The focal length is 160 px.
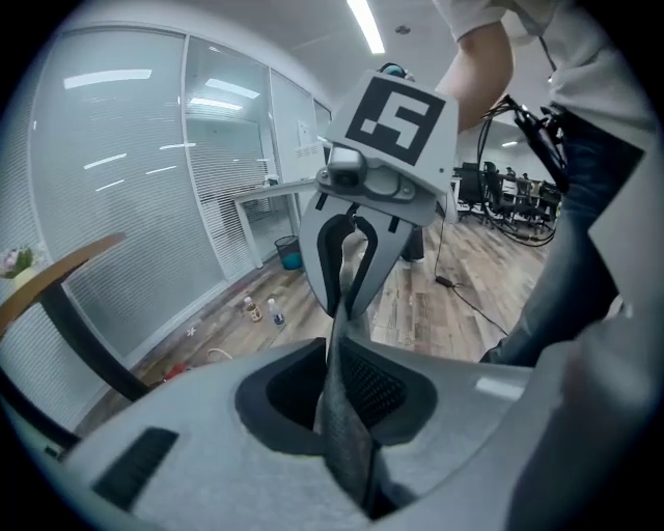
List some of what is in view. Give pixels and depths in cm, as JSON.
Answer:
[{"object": "thin grey strip", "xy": [339, 384], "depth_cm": 8.9}]

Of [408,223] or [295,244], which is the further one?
[295,244]

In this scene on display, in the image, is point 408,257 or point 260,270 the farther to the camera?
point 260,270

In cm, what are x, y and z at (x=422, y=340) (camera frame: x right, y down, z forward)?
(45.5, 39.3, 66.8)

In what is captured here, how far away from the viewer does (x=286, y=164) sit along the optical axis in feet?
5.958

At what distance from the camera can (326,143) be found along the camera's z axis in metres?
1.017

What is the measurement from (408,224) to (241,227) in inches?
61.85

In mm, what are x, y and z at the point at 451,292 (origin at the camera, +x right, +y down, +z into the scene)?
(836, 215, 922)

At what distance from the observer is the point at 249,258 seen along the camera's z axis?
4.882 feet

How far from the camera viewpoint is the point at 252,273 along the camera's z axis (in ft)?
4.819

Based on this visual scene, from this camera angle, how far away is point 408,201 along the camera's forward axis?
119 mm

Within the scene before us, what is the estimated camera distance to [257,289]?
1.209 m

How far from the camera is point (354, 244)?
1.870 m

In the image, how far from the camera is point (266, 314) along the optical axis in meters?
0.953

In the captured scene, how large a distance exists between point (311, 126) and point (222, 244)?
2.469m

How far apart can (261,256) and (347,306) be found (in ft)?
5.527

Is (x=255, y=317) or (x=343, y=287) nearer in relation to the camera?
(x=343, y=287)

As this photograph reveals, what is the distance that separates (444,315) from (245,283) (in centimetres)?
153.7
